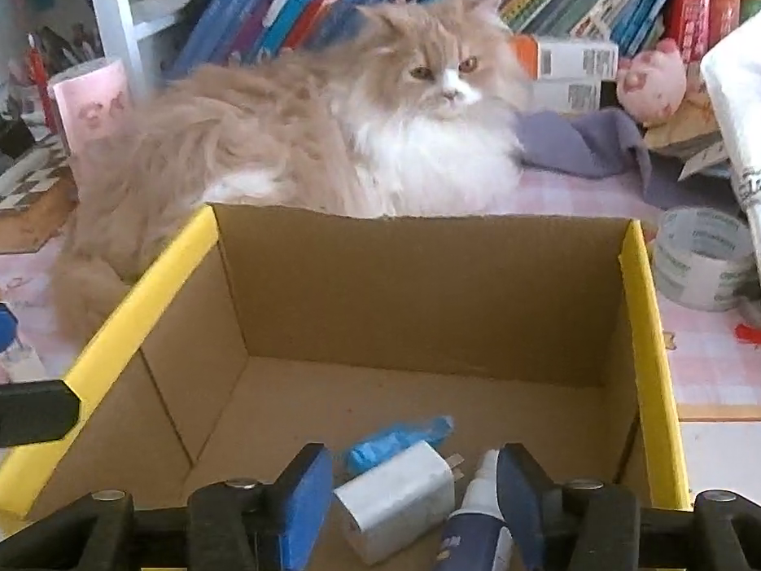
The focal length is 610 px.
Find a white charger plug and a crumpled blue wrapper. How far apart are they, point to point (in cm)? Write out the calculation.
White charger plug: pixel (394, 499), depth ≈ 25.8 cm
Crumpled blue wrapper: pixel (398, 438), depth ≈ 29.5 cm
Difference across the image ≈ 2.0 cm
Depth difference = 29.5 - 25.8 = 3.7 cm
Distance = sqrt(difference across the image^2 + depth difference^2) = sqrt(2.0^2 + 3.7^2) = 4.2 cm
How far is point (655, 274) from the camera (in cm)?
43.6
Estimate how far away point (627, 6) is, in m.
0.581
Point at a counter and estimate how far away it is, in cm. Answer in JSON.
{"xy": [739, 381], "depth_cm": 35.4}
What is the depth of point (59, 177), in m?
0.583
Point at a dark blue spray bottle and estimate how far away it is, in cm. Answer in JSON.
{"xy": [471, 548], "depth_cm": 24.4}
